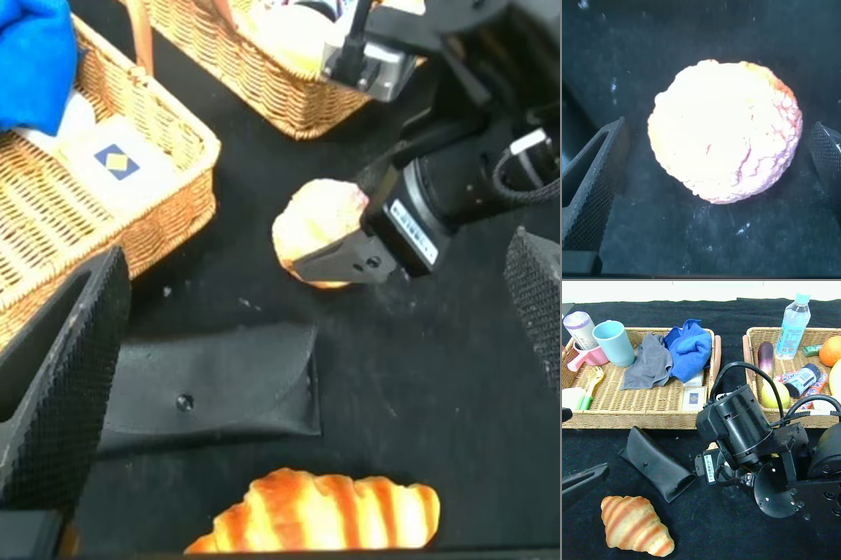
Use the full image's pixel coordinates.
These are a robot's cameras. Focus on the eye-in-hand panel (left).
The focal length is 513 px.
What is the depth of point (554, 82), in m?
0.20
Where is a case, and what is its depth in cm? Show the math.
Position in the image: (201, 403)
Edge pixels: (202, 337), (211, 436)
Apparent span = √((211 − 202)² + (436 − 337)²) = 99 px
Physical span ≈ 5.8 cm
Distance from the camera = focal length × physical span ÷ apparent span = 513 × 5.8 ÷ 99 = 30.1 cm
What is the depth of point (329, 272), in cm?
31.1
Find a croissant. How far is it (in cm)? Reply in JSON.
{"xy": [318, 513], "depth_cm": 25.9}
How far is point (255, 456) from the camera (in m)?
0.31
